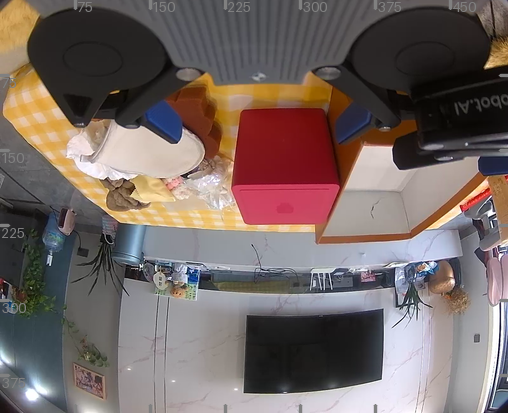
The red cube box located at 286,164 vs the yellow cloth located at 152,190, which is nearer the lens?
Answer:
The red cube box.
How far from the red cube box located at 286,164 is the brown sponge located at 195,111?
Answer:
12.1 centimeters.
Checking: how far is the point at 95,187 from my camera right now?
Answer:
50.1 centimeters.
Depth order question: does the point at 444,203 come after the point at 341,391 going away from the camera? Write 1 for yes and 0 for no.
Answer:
0
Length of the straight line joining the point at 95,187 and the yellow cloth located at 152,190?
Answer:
24.1 centimeters.
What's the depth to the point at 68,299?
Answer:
173.1 centimeters.
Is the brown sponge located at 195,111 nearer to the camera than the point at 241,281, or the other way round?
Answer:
The brown sponge located at 195,111.
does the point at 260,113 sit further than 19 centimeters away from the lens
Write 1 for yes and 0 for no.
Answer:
1
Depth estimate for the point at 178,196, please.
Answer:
44.3 centimeters.
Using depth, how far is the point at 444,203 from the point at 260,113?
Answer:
31.2 centimeters.
